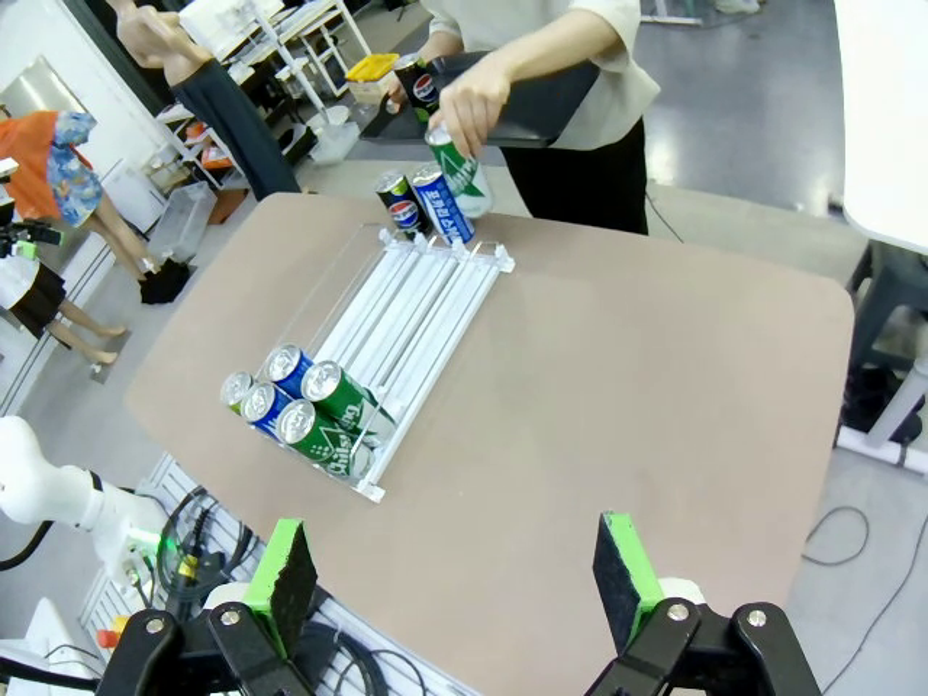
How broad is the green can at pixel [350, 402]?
0.049m.

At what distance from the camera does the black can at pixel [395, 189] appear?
0.762m.

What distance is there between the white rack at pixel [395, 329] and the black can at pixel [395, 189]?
0.214m.

